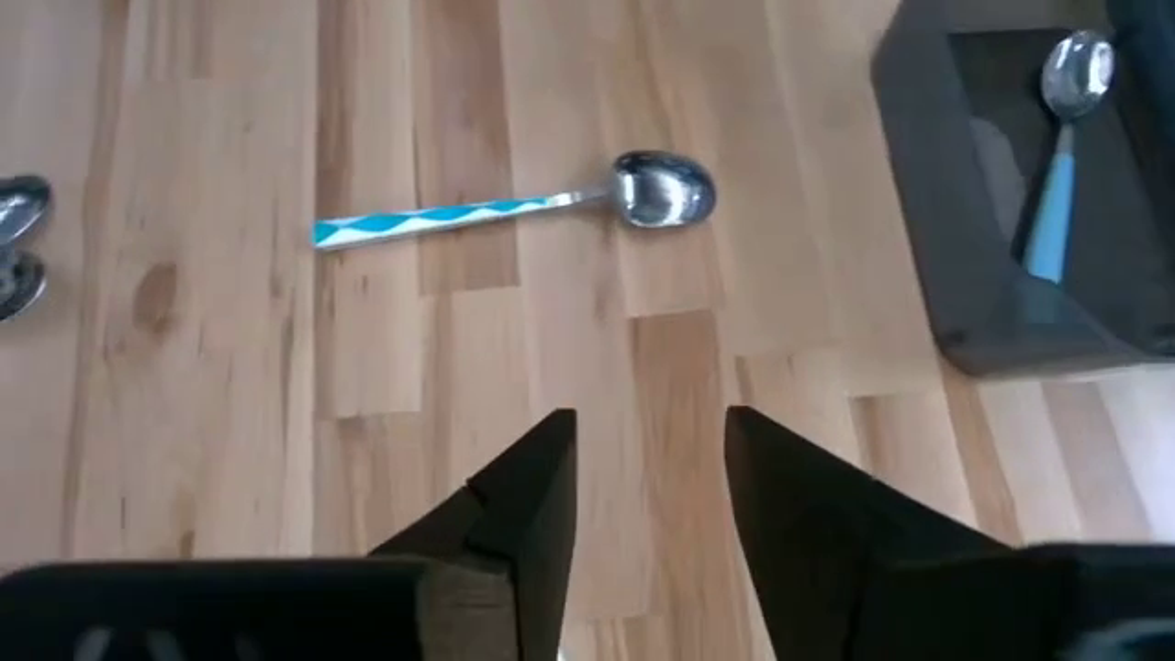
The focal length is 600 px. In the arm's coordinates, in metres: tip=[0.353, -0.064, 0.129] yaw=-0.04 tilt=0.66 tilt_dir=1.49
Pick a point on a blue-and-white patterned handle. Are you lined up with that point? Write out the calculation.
Blue-and-white patterned handle: pixel (505, 208)
Spot straight below the gripper: (611, 476)
Offset right in the image ≈ -0.048 m
Offset up in the image ≈ 0.113 m
Image right, in the arm's axes = (cos(yaw), sin(yaw)) = (cos(-0.04), sin(-0.04)) = (0.999, -0.040)
Image up, in the arm's axes = (-sin(yaw), cos(yaw)) = (0.040, 0.999)
Move = offset right × image right + offset up × image up = -0.048 × (0.999, -0.040) + 0.113 × (0.040, 0.999) = (-0.043, 0.115) m
New position = tip + move = (0.353, -0.064) + (-0.043, 0.115) = (0.310, 0.051) m
Distance to move = √((-0.043)² + 0.115²) = 0.123 m
Lined up (within 0.02 m)? 0.123 ≥ 0.02, so no
